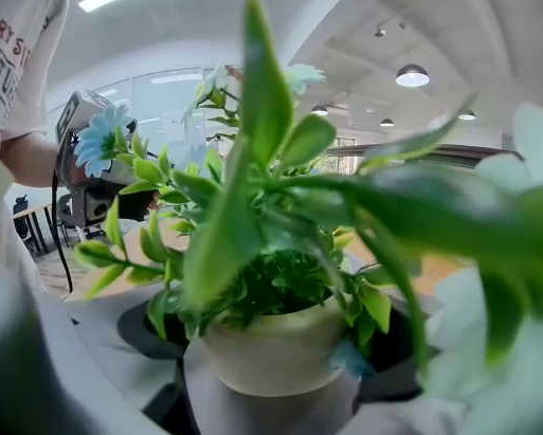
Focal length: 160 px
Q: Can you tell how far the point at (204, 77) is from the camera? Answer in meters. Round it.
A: The camera is 1.74 m from the point at (204, 77).
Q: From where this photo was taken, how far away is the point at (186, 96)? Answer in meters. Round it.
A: Depth: 1.77 m.
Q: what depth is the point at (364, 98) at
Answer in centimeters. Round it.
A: Maybe 424 cm.
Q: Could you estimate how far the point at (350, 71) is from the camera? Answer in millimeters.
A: It's 3083 mm away.
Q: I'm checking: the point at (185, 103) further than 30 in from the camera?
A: yes
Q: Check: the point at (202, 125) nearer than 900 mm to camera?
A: no
